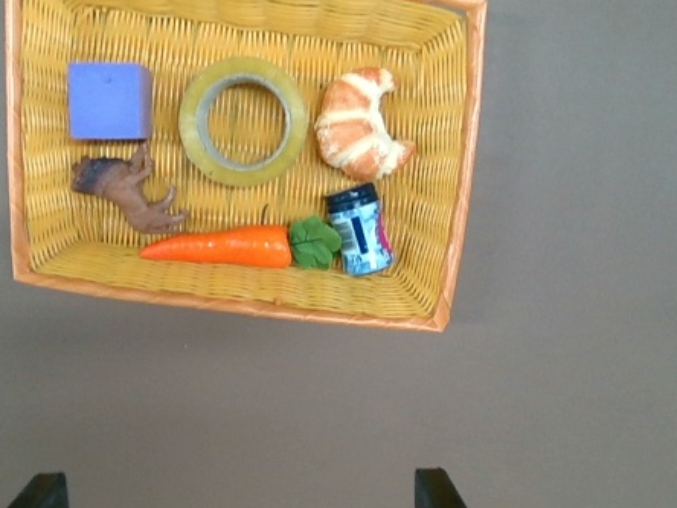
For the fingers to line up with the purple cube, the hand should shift 12.8 cm left.
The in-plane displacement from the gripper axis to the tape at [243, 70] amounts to 2.0 cm left and 18.7 cm up.
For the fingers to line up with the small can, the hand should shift 7.9 cm right.
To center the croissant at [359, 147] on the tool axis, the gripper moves 8.1 cm right and 12.0 cm up.
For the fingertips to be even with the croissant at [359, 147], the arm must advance 36.4 cm.
